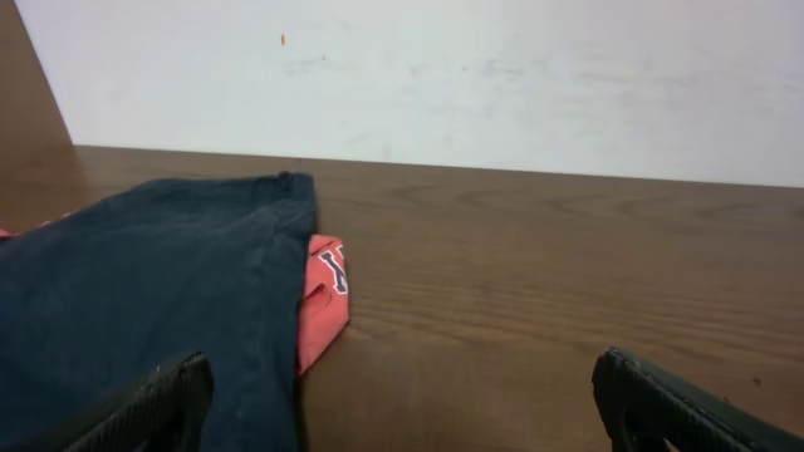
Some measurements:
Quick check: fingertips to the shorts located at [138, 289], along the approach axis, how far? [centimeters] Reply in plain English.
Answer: Measured along the approach axis, the fingertips are short of the shorts located at [138, 289] by 17.3 centimeters.
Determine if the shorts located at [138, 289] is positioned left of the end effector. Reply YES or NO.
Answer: YES
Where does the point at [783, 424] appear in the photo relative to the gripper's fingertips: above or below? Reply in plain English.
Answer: The point at [783, 424] appears below the gripper's fingertips in the photo.
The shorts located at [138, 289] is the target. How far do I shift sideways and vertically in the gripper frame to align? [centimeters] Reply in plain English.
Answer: Aligning the claw with the shorts located at [138, 289] in the end effector's frame takes 19.4 centimeters left and 9.9 centimeters down.
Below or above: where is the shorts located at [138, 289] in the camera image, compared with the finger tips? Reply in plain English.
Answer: The shorts located at [138, 289] appears above the finger tips in the camera image.
